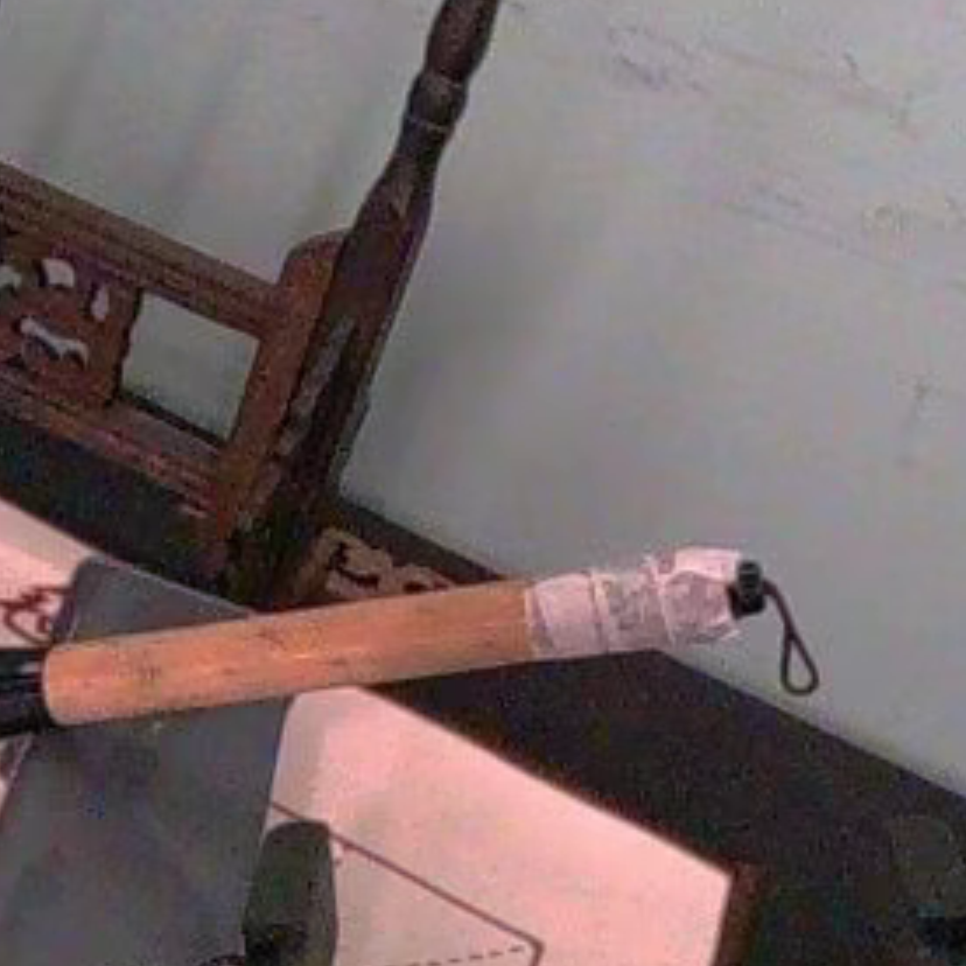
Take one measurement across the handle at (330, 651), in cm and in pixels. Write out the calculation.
Physical size ≈ 11.5 cm
Edges: (48, 695), (740, 588)
Size in pixels = √((740 − 48)² + (695 − 588)²) = 700 px
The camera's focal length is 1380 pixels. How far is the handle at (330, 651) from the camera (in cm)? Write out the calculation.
Distance = focal length × physical size ÷ size in pixels = 1380 × 11.5 ÷ 700 = 22.7 cm
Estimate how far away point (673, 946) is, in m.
0.33
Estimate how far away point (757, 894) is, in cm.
36.1
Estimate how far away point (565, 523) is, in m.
0.45
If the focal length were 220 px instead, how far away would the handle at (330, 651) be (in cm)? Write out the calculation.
Distance = focal length × physical size ÷ size in pixels = 220 × 11.5 ÷ 700 = 3.6 cm
